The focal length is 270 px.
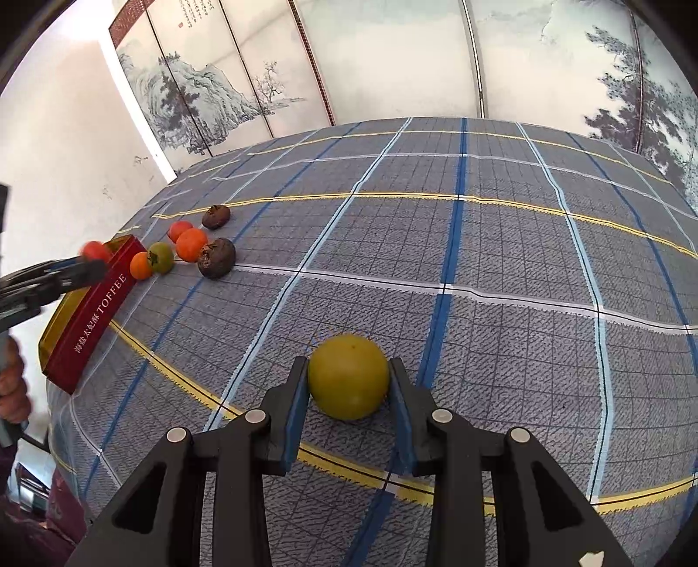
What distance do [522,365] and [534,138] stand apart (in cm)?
39.0

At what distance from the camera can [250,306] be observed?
0.189 metres

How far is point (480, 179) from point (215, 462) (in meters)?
0.291

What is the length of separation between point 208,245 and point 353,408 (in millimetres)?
199

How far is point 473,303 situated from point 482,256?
4.2 centimetres

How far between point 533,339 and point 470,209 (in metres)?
0.127

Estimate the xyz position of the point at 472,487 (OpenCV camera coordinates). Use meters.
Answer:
(0.028, 0.043, 0.044)

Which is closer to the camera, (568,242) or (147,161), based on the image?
(568,242)

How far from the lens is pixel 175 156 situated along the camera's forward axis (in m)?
1.398

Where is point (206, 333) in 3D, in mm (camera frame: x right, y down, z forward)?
(-107, 28, 183)

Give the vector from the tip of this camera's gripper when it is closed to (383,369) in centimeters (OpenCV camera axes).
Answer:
(1.3, -0.9, -2.9)

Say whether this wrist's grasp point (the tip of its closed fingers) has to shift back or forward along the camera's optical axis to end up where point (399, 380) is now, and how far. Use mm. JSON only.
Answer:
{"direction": "back", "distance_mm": 36}

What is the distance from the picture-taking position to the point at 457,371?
120 millimetres

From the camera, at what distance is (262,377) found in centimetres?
14.8

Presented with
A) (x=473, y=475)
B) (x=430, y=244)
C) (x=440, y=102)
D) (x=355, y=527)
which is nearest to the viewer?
(x=473, y=475)

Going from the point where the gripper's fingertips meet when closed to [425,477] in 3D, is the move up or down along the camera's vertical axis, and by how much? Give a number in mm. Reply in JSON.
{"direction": "down", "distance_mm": 39}

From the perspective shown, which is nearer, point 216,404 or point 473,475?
point 473,475

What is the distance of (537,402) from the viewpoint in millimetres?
96

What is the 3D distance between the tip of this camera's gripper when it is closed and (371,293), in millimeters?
57

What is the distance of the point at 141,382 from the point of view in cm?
16.6

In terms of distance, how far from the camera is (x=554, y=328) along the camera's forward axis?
0.116 m

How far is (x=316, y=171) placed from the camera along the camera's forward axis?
328mm

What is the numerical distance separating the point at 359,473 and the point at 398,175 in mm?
270

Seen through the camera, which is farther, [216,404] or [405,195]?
[405,195]

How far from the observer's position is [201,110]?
1060 mm

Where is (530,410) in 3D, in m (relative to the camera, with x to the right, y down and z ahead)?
(0.085, 0.052, 0.095)

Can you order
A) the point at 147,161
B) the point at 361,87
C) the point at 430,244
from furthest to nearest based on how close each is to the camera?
the point at 147,161, the point at 361,87, the point at 430,244
